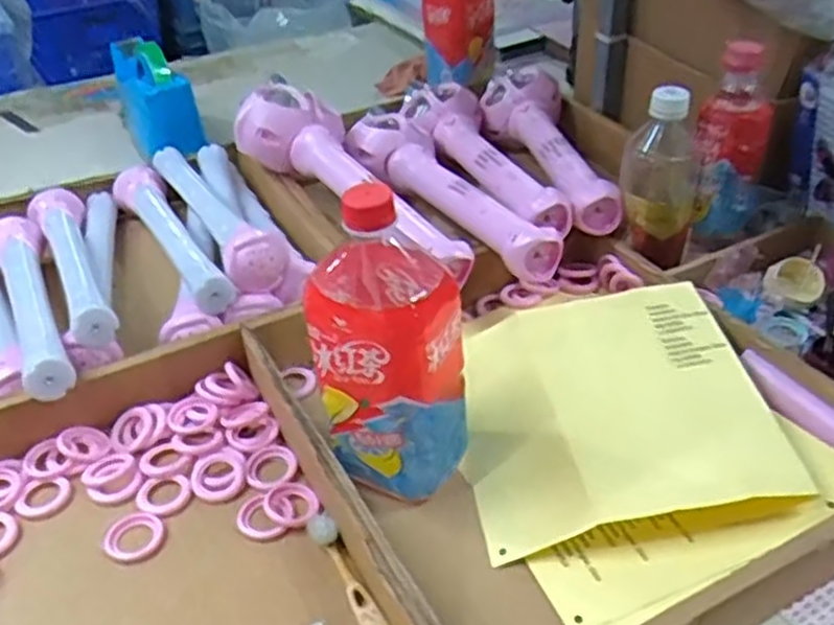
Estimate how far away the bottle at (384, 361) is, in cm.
51.7
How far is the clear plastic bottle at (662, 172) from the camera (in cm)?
70.0
